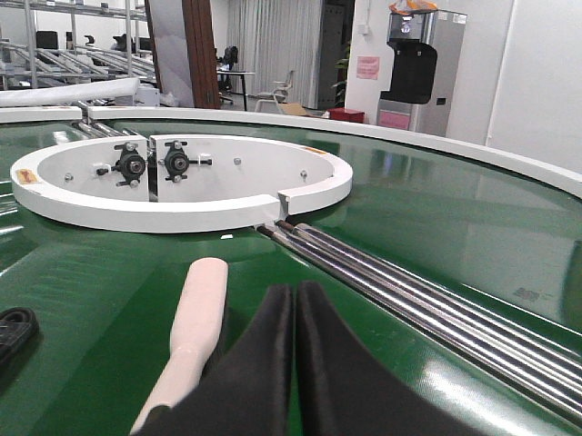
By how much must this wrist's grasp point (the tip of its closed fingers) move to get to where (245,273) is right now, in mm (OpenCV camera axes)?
(-57, 57, 419)

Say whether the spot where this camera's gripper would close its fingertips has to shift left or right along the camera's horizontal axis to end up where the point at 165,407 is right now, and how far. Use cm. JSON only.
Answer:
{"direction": "left", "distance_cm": 6.3}

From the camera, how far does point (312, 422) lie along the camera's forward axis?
0.080 metres

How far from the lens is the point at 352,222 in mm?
743

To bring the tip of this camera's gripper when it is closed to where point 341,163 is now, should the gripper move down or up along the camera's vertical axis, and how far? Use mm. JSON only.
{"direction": "up", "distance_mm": 112}

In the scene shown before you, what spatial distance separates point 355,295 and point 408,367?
0.403ft

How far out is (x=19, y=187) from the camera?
0.676 meters

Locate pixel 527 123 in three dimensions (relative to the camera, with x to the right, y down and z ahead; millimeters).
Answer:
(1599, -531, 3081)

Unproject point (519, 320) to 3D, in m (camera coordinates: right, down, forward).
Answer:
(0.242, 0.127, 0.483)

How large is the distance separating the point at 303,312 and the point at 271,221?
585mm

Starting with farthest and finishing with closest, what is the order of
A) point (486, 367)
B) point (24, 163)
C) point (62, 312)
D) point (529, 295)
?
1. point (24, 163)
2. point (529, 295)
3. point (62, 312)
4. point (486, 367)

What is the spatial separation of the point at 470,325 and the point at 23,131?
124.2 cm

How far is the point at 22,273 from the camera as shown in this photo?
0.504 meters

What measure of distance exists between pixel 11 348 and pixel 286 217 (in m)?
0.439

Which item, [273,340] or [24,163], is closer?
[273,340]

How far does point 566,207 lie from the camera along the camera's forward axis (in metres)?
0.889

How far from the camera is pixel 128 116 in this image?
153.3 cm

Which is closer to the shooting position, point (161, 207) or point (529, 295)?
point (529, 295)

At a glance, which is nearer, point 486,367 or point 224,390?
point 224,390

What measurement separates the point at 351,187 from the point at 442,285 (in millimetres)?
422

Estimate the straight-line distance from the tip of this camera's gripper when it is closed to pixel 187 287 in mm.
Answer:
293

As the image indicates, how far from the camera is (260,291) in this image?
0.504m

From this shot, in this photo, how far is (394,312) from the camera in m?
0.478

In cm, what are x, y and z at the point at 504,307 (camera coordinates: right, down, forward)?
(23.7, 11.9, 50.7)

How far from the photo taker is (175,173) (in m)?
1.122

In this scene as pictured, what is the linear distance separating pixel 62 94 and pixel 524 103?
280.9 centimetres

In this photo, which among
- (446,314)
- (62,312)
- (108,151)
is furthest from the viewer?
(108,151)
